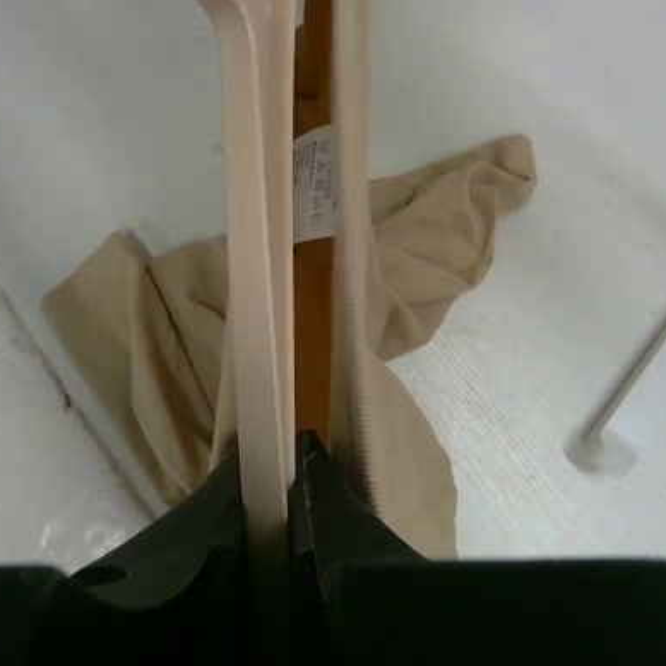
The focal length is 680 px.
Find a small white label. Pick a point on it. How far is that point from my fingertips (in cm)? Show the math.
Where the fingertips would meet: at (282, 445), depth ≈ 14.9 cm
Small white label: at (312, 151), depth ≈ 15.0 cm
Ahead = object depth - fingertip depth = 15.0 - 14.9 = 0.1 cm
Right of the fingertips ≈ 0.7 cm
Down from the fingertips ≈ -6.5 cm
Distance = √(ahead² + right² + down²) = √(0.1² + 0.7² + (-6.5)²) = 6.5 cm
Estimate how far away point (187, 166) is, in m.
0.481
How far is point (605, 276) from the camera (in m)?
0.481
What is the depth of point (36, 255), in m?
0.470
